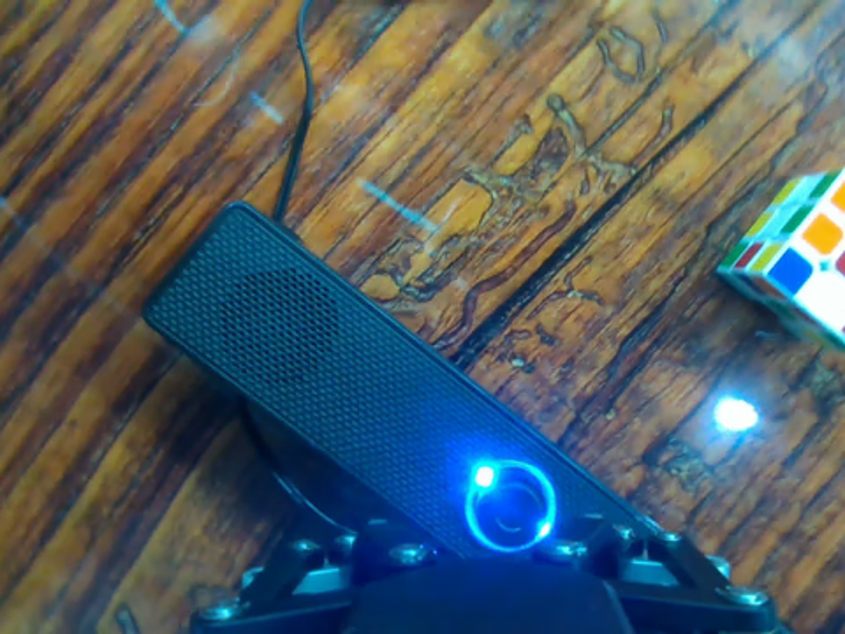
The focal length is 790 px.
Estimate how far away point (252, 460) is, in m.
0.366
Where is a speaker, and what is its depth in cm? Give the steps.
Pixel: (256, 309)
Endpoints: (354, 476), (444, 361)
Span in the image = sqrt((444 - 354)**2 + (476 - 361)**2) = 146 px
Physical span ~ 5.6 cm
Depth = focal length * physical span / span in the image = 790 * 5.6 / 146 = 30.3 cm
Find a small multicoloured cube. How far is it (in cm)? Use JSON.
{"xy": [835, 258], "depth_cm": 32.0}
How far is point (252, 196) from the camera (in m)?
0.358
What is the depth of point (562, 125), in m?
0.366
